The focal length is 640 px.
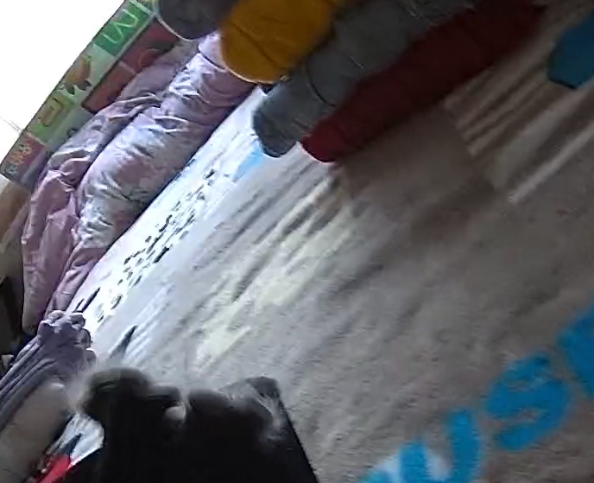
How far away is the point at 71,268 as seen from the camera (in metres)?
1.622

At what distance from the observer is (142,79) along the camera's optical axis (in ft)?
5.738

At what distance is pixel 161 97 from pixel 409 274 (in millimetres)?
1501

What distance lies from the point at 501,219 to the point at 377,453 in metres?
0.103

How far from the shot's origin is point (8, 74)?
1.893m

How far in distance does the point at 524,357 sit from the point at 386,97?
0.272 meters

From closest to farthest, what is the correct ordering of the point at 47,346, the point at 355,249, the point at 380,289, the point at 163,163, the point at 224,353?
the point at 380,289
the point at 355,249
the point at 224,353
the point at 47,346
the point at 163,163

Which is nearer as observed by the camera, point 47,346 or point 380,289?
point 380,289

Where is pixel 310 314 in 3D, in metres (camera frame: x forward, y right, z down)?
(0.324, 0.007, 0.036)

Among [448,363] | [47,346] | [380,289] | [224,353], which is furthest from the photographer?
[47,346]

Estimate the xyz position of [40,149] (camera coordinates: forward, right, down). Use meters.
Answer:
(1.884, -0.781, -0.312)

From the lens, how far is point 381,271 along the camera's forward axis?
0.972ft

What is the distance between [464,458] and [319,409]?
0.091m

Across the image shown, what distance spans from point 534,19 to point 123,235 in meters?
1.279

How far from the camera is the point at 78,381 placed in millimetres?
616

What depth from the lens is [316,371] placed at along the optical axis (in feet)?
0.908

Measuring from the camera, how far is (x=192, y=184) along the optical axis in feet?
3.726

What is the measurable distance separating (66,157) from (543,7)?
63.72 inches

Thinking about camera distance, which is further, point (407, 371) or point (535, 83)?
point (535, 83)

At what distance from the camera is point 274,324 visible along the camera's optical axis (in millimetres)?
353

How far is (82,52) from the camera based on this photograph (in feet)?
5.839

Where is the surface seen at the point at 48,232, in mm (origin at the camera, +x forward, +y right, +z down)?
(1722, -692, -43)

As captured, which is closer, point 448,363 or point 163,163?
point 448,363
